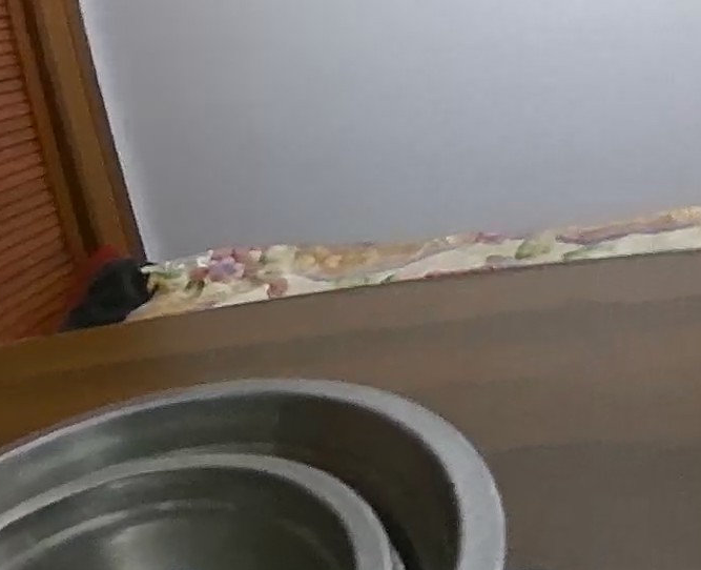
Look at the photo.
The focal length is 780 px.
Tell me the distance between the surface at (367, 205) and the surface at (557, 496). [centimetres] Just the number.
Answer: 214.3
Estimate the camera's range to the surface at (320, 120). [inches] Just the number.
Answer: 91.1
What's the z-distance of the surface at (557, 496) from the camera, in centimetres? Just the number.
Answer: 23.8
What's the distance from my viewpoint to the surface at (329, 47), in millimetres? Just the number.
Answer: 2235
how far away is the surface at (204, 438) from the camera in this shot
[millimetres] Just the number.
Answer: 199
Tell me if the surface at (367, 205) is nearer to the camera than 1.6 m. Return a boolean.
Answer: false
